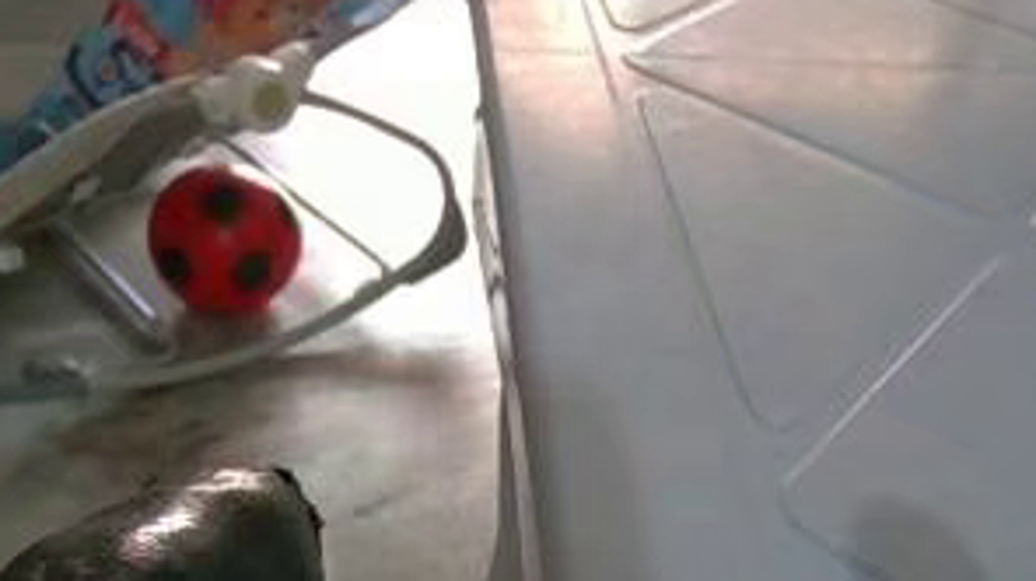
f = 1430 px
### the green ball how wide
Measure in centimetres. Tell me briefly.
I can't find the green ball in this picture.

### is there a red ball here
Yes

